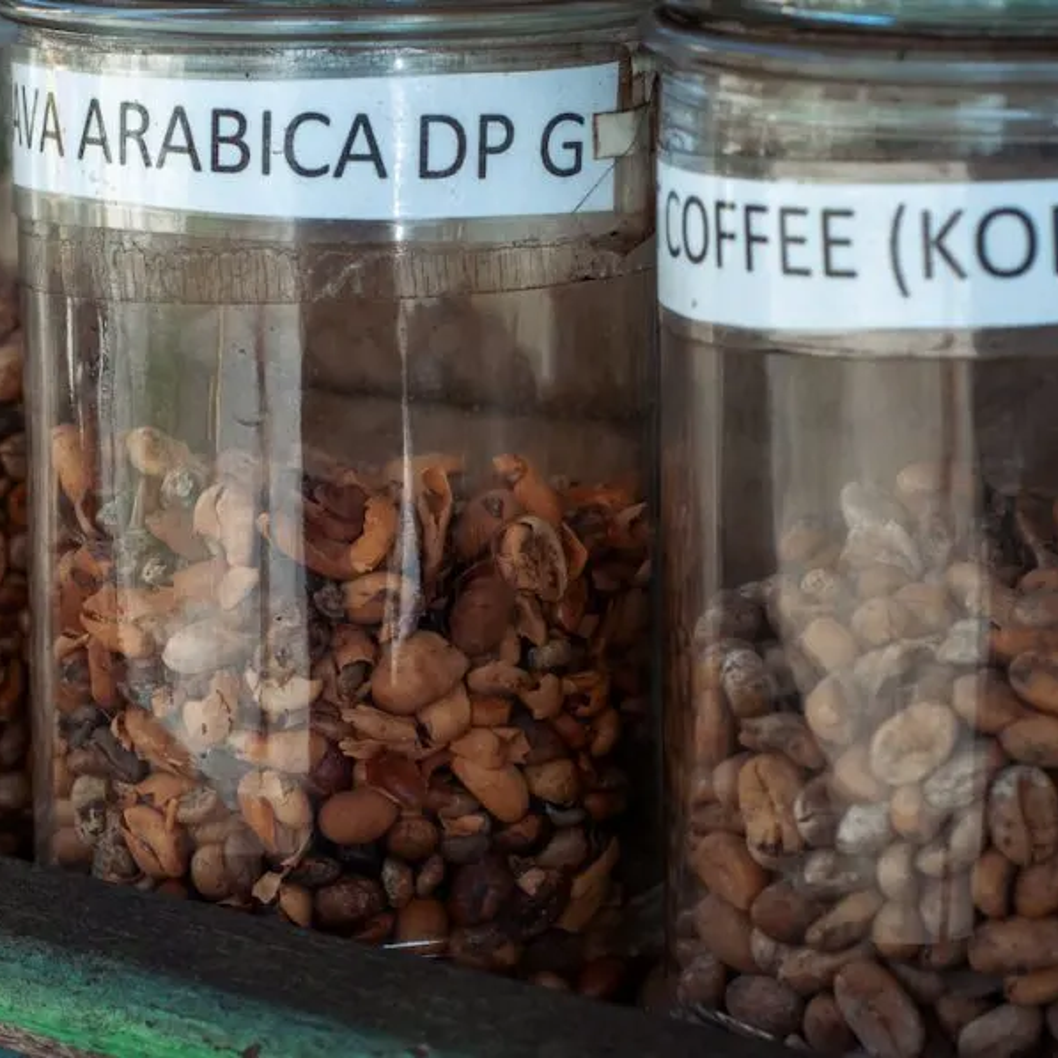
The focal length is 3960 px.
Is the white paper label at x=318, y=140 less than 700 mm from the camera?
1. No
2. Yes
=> 2
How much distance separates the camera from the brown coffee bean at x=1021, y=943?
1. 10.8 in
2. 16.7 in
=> 2
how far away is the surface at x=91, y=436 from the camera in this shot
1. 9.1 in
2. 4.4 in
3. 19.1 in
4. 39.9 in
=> 3
